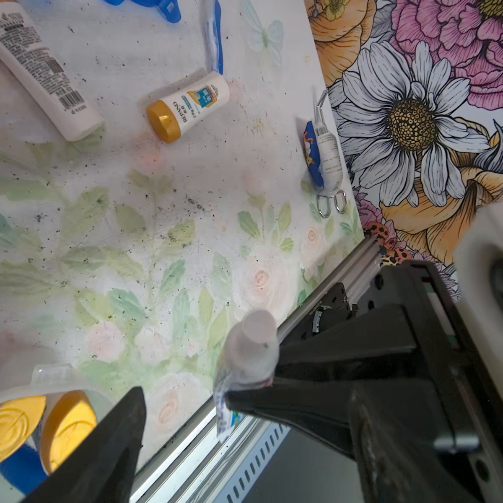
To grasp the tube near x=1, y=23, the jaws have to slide left.
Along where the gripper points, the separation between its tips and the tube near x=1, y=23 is 21 centimetres.
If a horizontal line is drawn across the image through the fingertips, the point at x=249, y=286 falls above it.
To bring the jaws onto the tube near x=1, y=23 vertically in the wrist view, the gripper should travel 13 centimetres up.
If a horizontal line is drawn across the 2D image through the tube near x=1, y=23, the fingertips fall below it.
